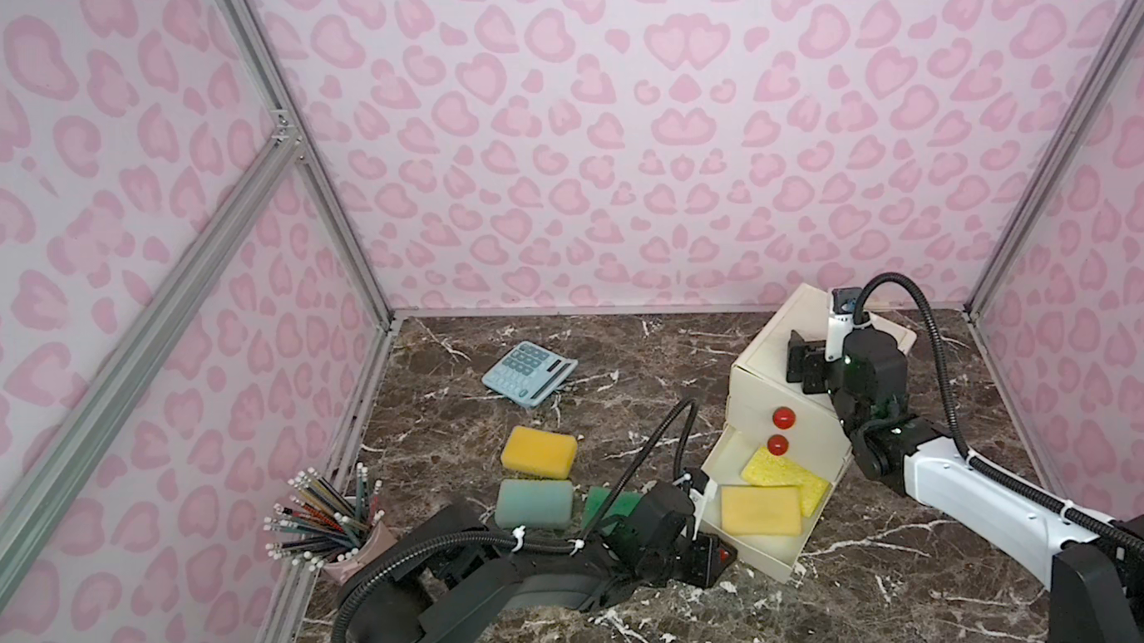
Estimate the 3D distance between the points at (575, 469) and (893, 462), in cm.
53.4
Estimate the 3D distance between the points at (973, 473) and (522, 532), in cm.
41.0
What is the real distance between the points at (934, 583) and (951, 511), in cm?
36.6
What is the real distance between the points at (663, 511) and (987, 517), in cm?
32.1
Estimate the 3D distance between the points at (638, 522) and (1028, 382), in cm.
83.7
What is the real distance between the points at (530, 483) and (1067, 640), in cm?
71.2
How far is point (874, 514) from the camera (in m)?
0.956
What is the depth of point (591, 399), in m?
1.102
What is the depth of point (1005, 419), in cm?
107.0
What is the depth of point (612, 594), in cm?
67.1
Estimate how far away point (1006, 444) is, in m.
1.033
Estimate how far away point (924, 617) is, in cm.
85.8
